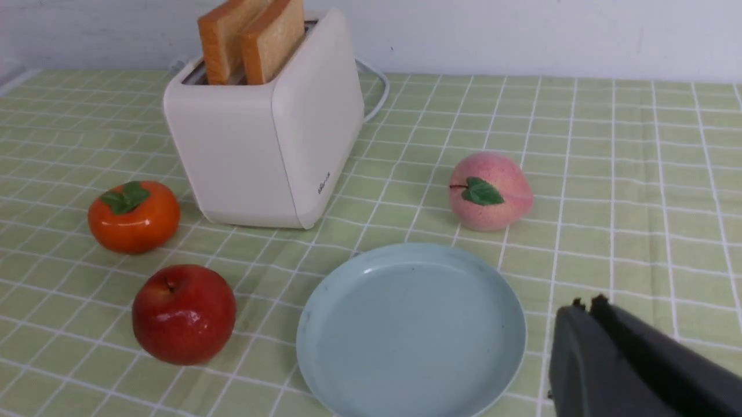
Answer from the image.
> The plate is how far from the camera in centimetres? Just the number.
44.4
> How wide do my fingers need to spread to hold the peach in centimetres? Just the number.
7.5
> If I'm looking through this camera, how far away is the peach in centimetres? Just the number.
47.9
